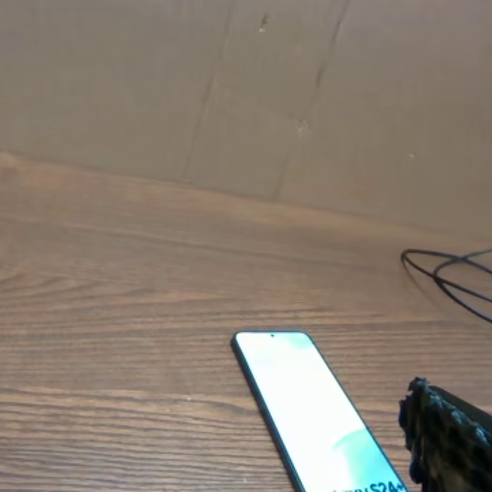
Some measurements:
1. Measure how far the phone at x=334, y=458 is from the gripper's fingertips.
237 millimetres
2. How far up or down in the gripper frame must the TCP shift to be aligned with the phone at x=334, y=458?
down: 179 millimetres
